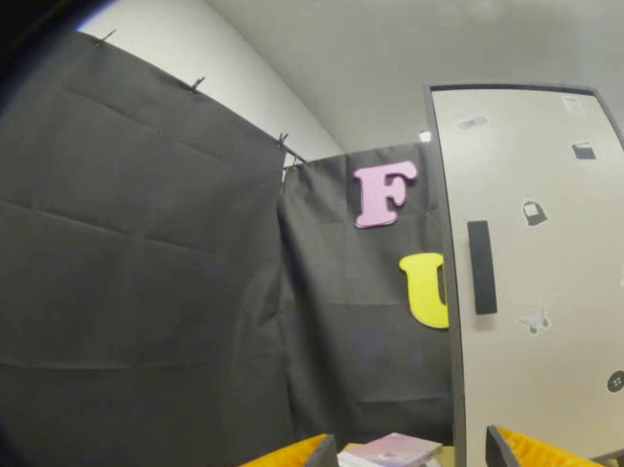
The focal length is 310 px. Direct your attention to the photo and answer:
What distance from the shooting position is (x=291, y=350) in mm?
1143

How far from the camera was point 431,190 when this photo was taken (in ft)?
4.164

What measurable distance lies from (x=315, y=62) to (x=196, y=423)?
297.4 centimetres

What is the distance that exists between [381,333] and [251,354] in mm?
492

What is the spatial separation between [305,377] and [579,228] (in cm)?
108.9

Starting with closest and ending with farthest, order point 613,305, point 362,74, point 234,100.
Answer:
1. point 613,305
2. point 234,100
3. point 362,74

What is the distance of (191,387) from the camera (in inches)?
30.77

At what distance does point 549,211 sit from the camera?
1.264 ft

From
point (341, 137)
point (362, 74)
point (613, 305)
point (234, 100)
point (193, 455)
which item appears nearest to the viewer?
point (613, 305)

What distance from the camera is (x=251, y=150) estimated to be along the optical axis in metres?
1.429

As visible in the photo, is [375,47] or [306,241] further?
[375,47]

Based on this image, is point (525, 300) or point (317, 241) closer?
point (525, 300)

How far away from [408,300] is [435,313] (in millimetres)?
113

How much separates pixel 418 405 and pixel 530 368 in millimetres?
683

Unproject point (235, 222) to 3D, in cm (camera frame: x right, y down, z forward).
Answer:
(-31.3, -5.6, 121.6)

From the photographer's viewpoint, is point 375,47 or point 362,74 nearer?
point 375,47

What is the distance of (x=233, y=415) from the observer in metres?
0.843

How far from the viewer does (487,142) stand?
1.562 ft

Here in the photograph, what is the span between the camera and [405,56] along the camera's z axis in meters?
2.239

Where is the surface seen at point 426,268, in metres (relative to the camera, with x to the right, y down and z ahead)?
(0.424, 0.147, 1.078)

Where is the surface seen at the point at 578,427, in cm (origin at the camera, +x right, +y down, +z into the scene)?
(39.1, 34.5, 24.3)

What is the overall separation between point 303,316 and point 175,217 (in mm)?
650

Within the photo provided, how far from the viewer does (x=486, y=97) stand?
0.521m
